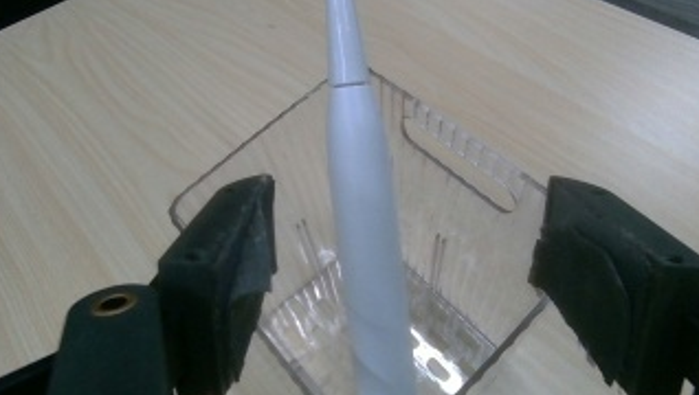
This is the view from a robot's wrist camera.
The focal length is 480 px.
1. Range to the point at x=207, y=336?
Approximately 2.7 in.
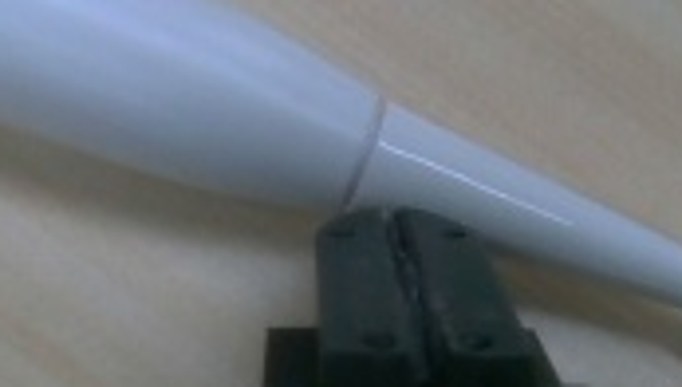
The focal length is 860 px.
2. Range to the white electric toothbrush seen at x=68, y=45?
Approximately 4.4 in.
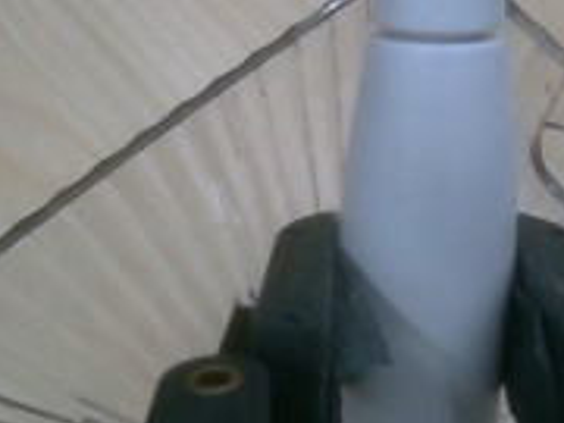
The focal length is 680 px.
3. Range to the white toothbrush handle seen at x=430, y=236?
Approximately 3.2 in.
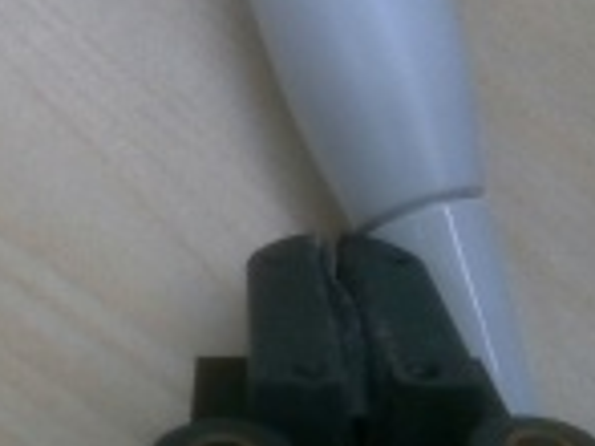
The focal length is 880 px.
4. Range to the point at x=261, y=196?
Approximately 5.4 in.
